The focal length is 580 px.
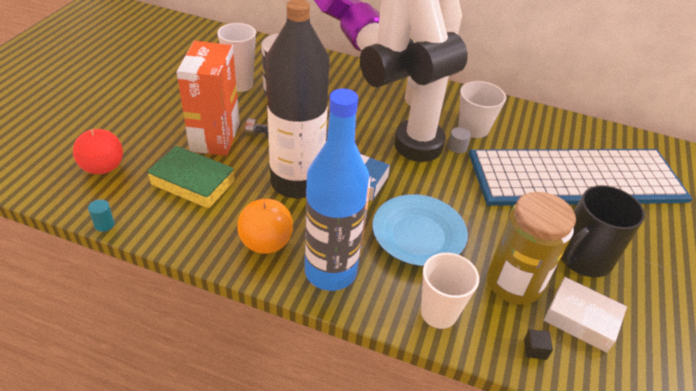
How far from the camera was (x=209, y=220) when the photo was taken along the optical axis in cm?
88.4

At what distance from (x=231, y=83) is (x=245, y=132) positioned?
0.317 ft

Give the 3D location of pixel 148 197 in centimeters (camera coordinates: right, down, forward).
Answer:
(-31.5, 0.3, 91.0)

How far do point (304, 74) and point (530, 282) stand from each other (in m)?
0.410

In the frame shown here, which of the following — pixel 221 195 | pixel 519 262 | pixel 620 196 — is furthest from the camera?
pixel 221 195

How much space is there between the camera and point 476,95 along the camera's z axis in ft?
3.554

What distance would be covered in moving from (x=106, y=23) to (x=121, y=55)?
142mm

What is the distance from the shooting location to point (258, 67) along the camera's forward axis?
1.194 metres

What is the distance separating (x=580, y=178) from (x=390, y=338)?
466 millimetres

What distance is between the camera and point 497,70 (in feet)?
3.909

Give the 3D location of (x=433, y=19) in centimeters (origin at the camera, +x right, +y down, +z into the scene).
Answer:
(12.9, -26.8, 87.6)

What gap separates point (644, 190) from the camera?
97.7cm

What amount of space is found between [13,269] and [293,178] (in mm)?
1357

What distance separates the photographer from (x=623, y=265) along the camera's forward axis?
876mm

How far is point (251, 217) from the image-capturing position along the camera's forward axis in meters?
0.803

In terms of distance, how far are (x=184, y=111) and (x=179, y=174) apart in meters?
0.105

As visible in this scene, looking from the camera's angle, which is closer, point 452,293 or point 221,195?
point 452,293

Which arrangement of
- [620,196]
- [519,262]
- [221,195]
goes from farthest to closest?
[221,195] > [620,196] > [519,262]

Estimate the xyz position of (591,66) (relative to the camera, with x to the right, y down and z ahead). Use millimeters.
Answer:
(472, -250, 1116)

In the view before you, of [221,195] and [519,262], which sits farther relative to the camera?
[221,195]

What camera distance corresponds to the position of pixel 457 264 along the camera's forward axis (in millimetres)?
762

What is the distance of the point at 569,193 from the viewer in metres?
0.960
